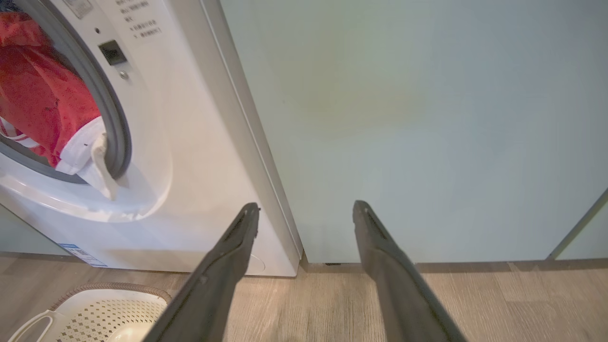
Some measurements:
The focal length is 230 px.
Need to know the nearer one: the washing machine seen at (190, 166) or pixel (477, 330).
washing machine seen at (190, 166)

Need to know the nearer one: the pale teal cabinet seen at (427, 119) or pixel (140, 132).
pale teal cabinet seen at (427, 119)

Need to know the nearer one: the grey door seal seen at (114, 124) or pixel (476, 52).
pixel (476, 52)

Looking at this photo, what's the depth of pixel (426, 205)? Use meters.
0.309

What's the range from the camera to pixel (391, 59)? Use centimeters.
19.5

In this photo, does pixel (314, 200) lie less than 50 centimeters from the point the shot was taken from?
Yes.

